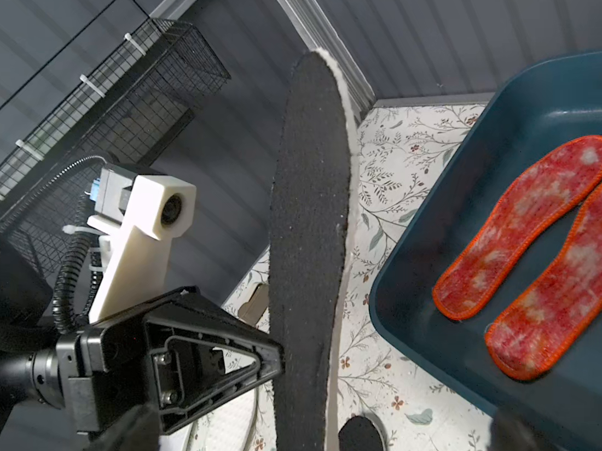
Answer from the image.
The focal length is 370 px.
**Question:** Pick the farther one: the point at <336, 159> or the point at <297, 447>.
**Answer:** The point at <297, 447>.

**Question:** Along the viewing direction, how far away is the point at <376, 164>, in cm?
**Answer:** 63.0 centimetres.

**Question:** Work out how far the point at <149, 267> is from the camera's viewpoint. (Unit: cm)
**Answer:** 21.6 centimetres.

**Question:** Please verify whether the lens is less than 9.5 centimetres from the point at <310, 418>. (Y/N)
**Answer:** N.

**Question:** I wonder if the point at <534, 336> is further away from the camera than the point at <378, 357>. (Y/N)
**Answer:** N.

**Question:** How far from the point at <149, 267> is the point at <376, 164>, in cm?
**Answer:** 48.3 centimetres.

